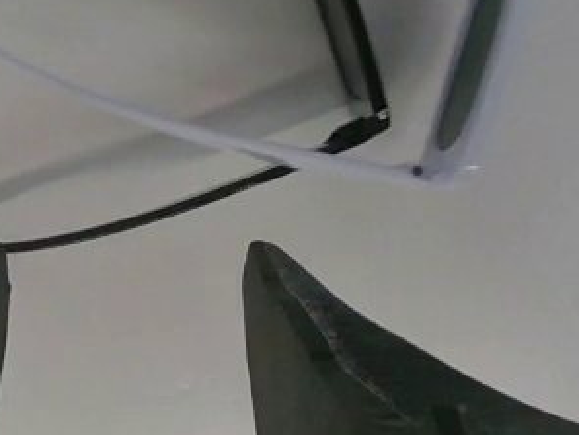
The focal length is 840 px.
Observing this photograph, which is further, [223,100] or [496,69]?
[223,100]

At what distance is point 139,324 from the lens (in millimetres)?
255

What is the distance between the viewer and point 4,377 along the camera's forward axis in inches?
10.08

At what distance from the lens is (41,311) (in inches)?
9.98

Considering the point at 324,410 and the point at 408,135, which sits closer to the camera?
the point at 324,410

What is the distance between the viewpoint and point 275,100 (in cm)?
24.7

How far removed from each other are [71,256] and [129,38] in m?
0.07

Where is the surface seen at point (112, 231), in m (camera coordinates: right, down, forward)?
(-0.054, 0.004, 0.251)

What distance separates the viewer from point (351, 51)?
23.9cm

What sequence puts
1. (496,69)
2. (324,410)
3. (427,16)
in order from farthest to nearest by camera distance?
1. (427,16)
2. (496,69)
3. (324,410)

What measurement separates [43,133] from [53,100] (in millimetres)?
11

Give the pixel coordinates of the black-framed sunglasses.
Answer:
[330, 4]

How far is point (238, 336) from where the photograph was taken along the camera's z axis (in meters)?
0.26

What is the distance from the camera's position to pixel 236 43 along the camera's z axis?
0.803ft

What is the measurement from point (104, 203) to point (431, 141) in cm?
9.7

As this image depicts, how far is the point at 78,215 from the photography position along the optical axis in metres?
0.25

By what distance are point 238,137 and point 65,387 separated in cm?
9.5

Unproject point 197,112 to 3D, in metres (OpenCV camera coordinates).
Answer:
(-0.028, -0.031, 0.247)
